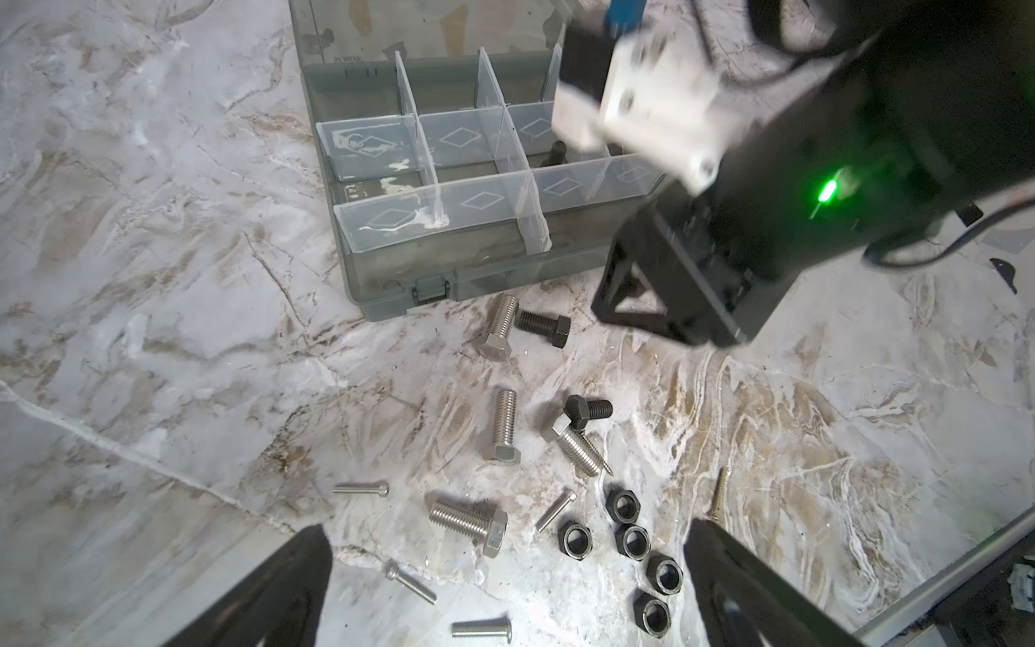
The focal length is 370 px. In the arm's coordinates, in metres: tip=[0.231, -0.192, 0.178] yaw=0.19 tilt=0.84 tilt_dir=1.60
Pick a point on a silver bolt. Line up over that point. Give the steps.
Silver bolt: at (393, 573)
Spot straight below the gripper: (464, 513)
Error right in the picture: about -0.043 m
Error up in the picture: about -0.032 m
Picture right, in the arm's axes = (cos(yaw), sin(yaw)) = (cos(0.19), sin(0.19)) = (0.982, 0.189)
Picture up, in the arm's axes = (-sin(yaw), cos(yaw)) = (-0.189, 0.982)
Move = error right * picture right + error up * picture up = -0.043 * (0.982, 0.189) + (-0.032) * (-0.189, 0.982) = (-0.036, -0.040) m
Target = tip + move = (0.231, -0.192) + (-0.036, -0.040) = (0.195, -0.232) m
Length of the move = sqrt((-0.036)^2 + (-0.040)^2) = 0.054 m
Lined up to begin with (within 0.02 m)? 0.054 >= 0.02, so no
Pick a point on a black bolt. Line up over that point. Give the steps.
Black bolt: at (540, 324)
Spot straight below the gripper: (464, 513)
Error right in the picture: about 0.055 m
Error up in the picture: about 0.128 m
Picture right, in the arm's axes = (cos(yaw), sin(yaw)) = (cos(0.19), sin(0.19)) = (0.982, 0.189)
Picture up, in the arm's axes = (-sin(yaw), cos(yaw)) = (-0.189, 0.982)
Move = error right * picture right + error up * picture up = 0.055 * (0.982, 0.189) + 0.128 * (-0.189, 0.982) = (0.030, 0.136) m
Target = tip + move = (0.231, -0.192) + (0.030, 0.136) = (0.261, -0.056) m
Length of the move = sqrt(0.030^2 + 0.136^2) = 0.139 m
Lined up to begin with (within 0.02 m)? 0.139 >= 0.02, so no
